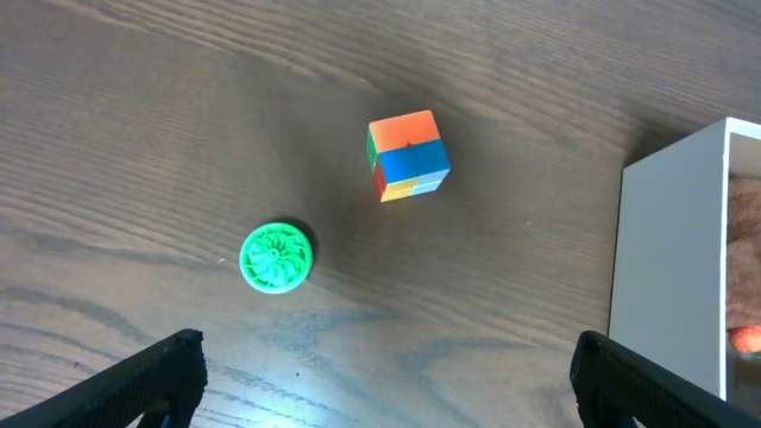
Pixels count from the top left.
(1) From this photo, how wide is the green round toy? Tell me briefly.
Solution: The green round toy is approximately 5.2 cm in width.
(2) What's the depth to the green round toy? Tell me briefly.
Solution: Looking through the camera, the green round toy is about 27.8 cm away.
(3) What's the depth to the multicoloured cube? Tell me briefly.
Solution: The multicoloured cube is at a depth of 28.0 cm.
